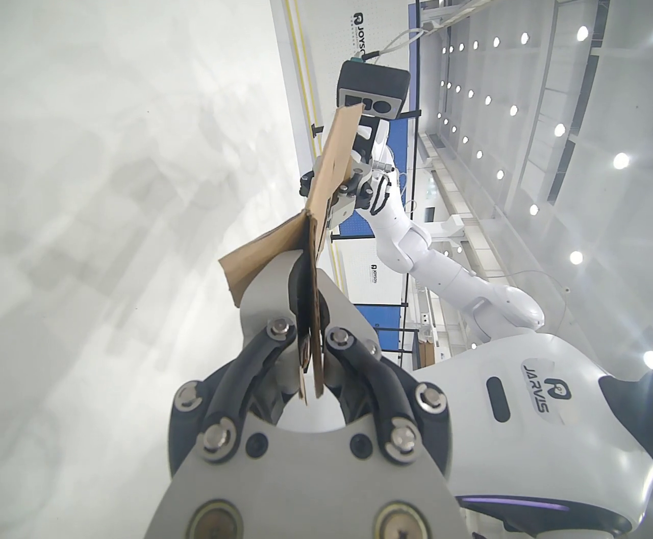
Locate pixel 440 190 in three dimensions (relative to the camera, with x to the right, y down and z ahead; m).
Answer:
(3.326, -2.156, 6.215)

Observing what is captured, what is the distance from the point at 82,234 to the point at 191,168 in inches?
5.81

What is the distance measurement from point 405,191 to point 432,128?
17.512ft

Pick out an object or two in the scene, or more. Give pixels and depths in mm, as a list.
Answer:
- white wall panel [359, 30]: 2135 mm

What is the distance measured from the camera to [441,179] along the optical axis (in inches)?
244.55

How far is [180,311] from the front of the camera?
0.28 meters

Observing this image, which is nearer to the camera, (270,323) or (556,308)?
(270,323)

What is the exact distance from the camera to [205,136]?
1.006 ft

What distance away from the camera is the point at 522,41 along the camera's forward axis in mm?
3799

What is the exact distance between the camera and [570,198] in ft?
11.46

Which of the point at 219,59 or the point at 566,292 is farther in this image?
the point at 566,292

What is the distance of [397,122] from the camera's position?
247.2 cm

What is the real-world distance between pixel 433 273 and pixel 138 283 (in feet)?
1.78

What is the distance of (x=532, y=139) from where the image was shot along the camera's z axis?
13.268ft

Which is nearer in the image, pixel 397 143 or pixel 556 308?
pixel 397 143

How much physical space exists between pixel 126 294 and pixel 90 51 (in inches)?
7.77

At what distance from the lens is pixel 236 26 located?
35.7cm

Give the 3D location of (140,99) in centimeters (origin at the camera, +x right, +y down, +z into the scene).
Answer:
(-16.1, -16.3, 21.5)
